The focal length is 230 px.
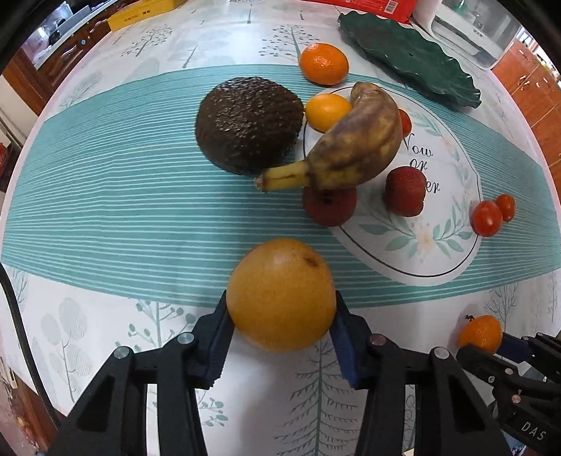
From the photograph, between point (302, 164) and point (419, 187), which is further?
point (419, 187)

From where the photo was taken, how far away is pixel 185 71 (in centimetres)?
18.5

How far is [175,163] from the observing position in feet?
0.495

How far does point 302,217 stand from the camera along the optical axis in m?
0.144

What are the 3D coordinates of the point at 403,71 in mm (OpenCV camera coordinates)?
(135, -175, 175)

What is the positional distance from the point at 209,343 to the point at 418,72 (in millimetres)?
296

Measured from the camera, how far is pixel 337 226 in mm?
144

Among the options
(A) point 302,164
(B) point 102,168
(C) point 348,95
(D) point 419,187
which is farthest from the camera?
(C) point 348,95

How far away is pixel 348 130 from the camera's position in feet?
0.320

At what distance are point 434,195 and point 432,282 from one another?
74 millimetres

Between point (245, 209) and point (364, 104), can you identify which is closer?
point (364, 104)

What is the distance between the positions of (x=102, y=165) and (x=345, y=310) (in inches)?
8.58

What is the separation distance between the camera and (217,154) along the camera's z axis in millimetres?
112

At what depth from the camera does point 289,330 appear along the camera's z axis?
8.1 centimetres

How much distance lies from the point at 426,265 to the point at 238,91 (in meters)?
0.168

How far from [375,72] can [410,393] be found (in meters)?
0.320

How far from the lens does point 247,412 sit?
10.6cm

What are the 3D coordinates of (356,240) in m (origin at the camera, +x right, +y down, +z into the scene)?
(0.050, 0.008, 0.142)

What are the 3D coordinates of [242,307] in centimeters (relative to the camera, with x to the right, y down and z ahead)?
(-1.5, 3.1, 8.4)

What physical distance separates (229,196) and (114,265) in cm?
9.9

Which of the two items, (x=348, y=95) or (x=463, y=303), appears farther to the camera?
(x=348, y=95)

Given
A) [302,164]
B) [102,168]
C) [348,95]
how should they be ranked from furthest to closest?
[348,95], [102,168], [302,164]

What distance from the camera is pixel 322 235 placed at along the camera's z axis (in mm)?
142
